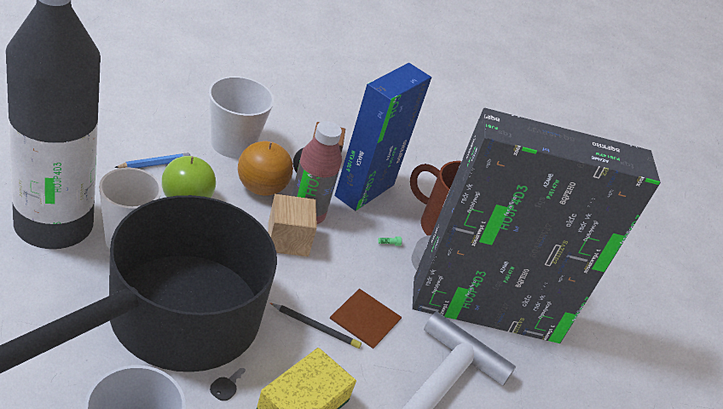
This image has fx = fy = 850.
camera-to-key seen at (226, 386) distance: 87.0cm.
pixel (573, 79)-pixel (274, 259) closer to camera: Pixel (274, 259).
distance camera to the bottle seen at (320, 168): 102.0cm.
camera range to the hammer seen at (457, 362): 93.8cm.
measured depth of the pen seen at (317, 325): 95.4cm.
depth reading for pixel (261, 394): 83.9cm.
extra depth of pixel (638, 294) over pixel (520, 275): 17.2cm.
